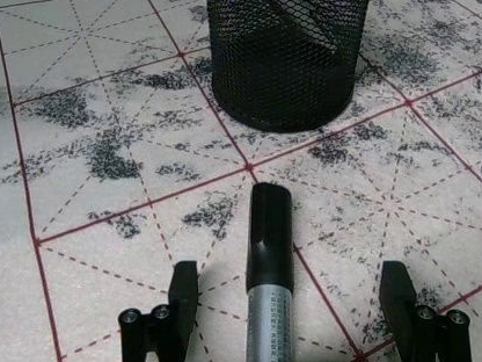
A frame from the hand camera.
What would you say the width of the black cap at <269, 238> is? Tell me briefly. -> Width-wise, the black cap at <269, 238> comes in at 17 mm.
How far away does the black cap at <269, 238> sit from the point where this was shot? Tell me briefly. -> The z-distance from the camera to the black cap at <269, 238> is 183 mm.
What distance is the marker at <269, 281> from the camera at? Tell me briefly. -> From the lens, the marker at <269, 281> is about 173 mm away.
